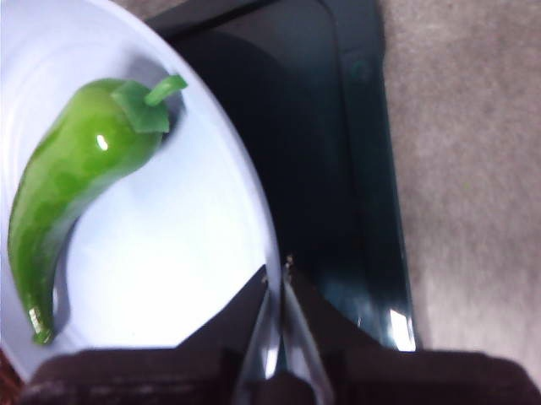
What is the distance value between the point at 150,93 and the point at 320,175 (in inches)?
2.55

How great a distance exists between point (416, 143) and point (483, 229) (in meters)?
0.03

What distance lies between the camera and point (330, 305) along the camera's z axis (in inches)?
3.92

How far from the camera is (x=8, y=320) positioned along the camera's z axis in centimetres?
21.0

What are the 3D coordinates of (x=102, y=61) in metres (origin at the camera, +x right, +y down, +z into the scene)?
(-0.070, -0.056, 0.154)

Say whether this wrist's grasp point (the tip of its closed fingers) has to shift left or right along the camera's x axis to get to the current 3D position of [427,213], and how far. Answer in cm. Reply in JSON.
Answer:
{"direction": "right", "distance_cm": 4.7}

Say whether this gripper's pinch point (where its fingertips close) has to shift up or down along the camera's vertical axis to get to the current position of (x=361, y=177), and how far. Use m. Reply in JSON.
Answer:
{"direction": "up", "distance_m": 0.037}

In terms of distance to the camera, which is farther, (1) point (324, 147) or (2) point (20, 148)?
(2) point (20, 148)

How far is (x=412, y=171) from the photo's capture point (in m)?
0.12

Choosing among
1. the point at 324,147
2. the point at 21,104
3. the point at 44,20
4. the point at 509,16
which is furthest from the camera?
the point at 21,104

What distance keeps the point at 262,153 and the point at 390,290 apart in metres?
0.07

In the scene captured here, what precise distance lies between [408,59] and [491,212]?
0.05m

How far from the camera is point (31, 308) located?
201mm

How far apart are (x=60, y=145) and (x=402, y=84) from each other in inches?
4.80

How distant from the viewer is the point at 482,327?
4.75 inches

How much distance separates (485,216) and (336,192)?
0.05 meters

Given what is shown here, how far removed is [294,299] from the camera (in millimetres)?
103

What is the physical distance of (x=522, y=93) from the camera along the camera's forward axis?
10.4 centimetres

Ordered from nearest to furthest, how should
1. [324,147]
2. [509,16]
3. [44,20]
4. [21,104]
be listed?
1. [509,16]
2. [324,147]
3. [44,20]
4. [21,104]

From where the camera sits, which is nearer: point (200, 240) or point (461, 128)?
point (461, 128)

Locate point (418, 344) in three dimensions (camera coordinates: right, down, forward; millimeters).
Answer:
(48, 49, 130)

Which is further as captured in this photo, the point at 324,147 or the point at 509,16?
the point at 324,147

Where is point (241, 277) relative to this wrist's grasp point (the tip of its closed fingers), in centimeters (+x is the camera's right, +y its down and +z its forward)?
(-1.5, 0.0, 2.7)

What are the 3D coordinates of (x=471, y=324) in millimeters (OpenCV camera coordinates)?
(62, 39, 122)

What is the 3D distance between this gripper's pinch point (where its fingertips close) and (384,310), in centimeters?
3.7

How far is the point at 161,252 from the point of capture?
173 mm

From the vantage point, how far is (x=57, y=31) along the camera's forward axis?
0.15m
